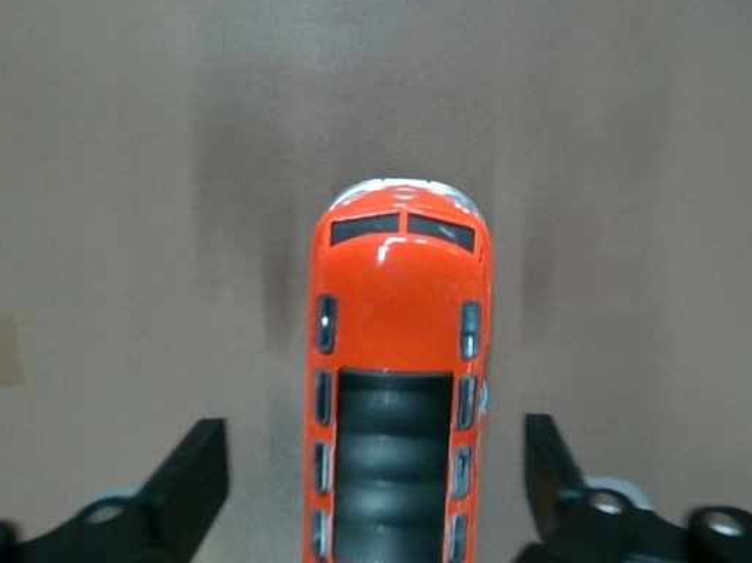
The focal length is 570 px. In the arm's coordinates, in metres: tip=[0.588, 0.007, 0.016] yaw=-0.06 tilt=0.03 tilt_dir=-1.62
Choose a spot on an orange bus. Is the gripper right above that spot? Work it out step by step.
Orange bus: pixel (396, 361)
Where the gripper would land: (377, 433)
Error right in the image ≈ 0.006 m
Error up in the image ≈ 0.031 m
Image right, in the arm's axes = (cos(yaw), sin(yaw)) = (cos(-0.06), sin(-0.06)) = (0.998, -0.060)
Image up, in the arm's axes = (-sin(yaw), cos(yaw)) = (0.060, 0.998)
Move = error right * image right + error up * image up = 0.006 * (0.998, -0.060) + 0.031 * (0.060, 0.998) = (0.008, 0.031) m
New position = tip + move = (0.588, 0.007) + (0.008, 0.031) = (0.596, 0.038) m
Length of the move = sqrt(0.008^2 + 0.031^2) = 0.032 m
Lined up (within 0.02 m)? 0.032 >= 0.02, so no
